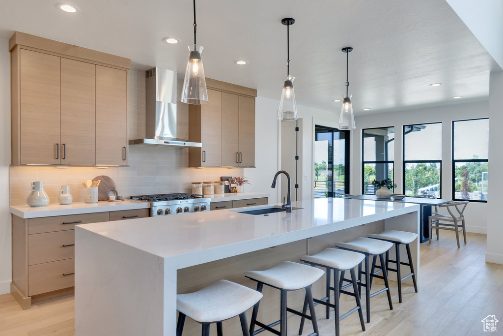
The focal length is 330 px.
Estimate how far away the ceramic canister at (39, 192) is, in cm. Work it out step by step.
Opposite edges: (37, 181), (37, 207)
Actual span ~ 25.0 cm
Span in pixels = 207 - 181 = 26 px
Depth = focal length * actual span / span in pixels = 330 * 25.0 / 26 = 317.3 cm
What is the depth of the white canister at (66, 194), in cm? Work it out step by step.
Opposite edges: (65, 185), (65, 204)
Actual span ~ 20.5 cm
Span in pixels = 204 - 185 = 19 px
Depth = focal length * actual span / span in pixels = 330 * 20.5 / 19 = 356.1 cm
